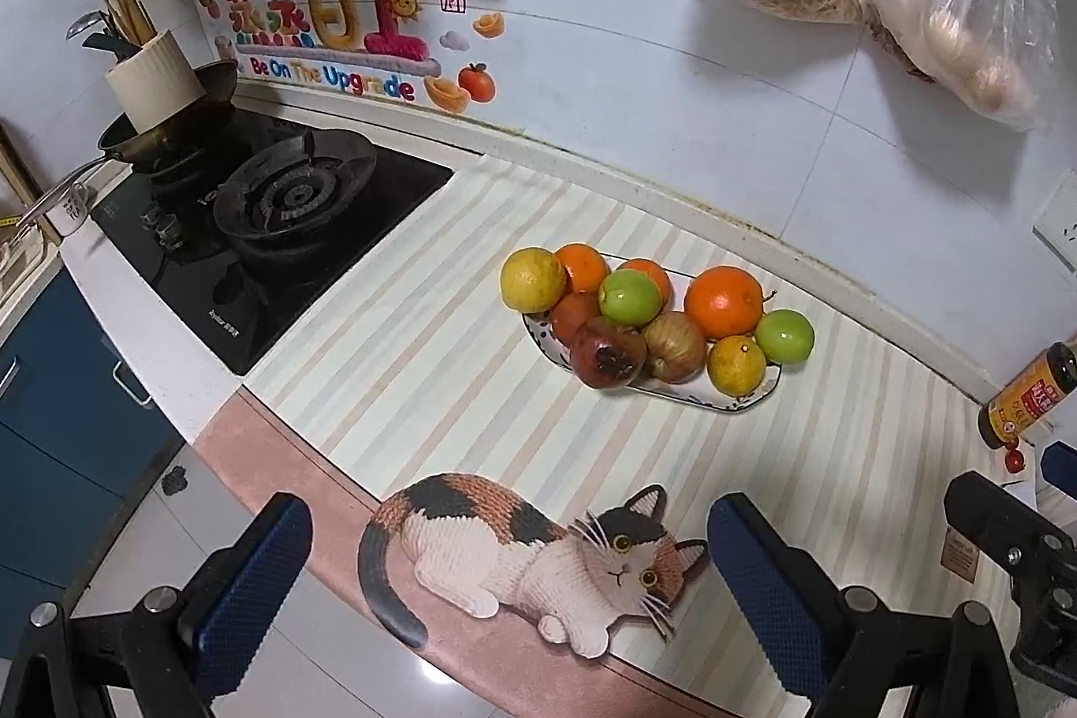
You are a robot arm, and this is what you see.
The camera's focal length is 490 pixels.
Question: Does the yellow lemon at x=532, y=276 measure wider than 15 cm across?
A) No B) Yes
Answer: A

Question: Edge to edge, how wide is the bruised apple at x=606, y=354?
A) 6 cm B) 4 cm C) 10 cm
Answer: A

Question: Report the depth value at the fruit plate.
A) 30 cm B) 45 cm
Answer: B

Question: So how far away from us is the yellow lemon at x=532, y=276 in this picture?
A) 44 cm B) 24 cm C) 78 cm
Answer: A

